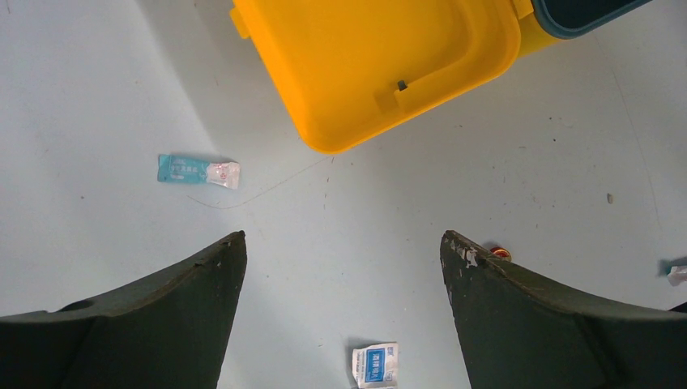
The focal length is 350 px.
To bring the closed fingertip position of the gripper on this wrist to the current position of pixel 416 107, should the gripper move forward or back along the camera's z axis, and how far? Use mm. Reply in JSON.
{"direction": "forward", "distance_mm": 96}

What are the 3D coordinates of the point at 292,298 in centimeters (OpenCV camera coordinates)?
(-5.3, 10.3, 34.5)

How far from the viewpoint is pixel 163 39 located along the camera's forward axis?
0.306 m

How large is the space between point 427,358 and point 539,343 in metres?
0.331

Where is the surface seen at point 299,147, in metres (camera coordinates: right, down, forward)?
(-0.044, -0.044, 0.329)

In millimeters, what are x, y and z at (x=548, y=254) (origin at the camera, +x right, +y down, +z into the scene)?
(216, 64, 370)

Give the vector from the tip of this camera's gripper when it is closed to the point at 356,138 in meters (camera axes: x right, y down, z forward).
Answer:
(0.010, -0.059, 0.099)

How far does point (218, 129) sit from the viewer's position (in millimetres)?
320

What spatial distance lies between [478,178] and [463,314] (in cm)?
25.6

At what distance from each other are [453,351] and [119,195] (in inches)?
14.44

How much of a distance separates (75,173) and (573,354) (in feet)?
1.249

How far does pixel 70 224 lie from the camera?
0.316m

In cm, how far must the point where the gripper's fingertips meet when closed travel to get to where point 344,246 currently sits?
19.8

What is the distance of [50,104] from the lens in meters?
0.302

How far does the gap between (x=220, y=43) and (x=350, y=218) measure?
0.655 ft

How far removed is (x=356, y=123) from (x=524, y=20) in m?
0.128

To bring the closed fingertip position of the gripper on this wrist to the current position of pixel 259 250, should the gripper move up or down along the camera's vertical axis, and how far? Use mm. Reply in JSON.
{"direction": "down", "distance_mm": 34}

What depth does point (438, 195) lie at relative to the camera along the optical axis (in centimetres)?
34.9

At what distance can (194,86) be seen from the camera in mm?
313

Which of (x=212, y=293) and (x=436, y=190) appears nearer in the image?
(x=212, y=293)

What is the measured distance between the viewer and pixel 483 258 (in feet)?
0.355

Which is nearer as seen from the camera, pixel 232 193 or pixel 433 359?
pixel 232 193

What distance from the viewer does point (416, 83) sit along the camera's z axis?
24.5 centimetres

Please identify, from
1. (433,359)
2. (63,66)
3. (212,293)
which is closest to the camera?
(212,293)

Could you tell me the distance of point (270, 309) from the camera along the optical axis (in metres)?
0.344

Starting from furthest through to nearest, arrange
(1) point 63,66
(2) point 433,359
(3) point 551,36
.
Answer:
(2) point 433,359
(1) point 63,66
(3) point 551,36

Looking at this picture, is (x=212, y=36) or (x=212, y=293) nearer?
(x=212, y=293)
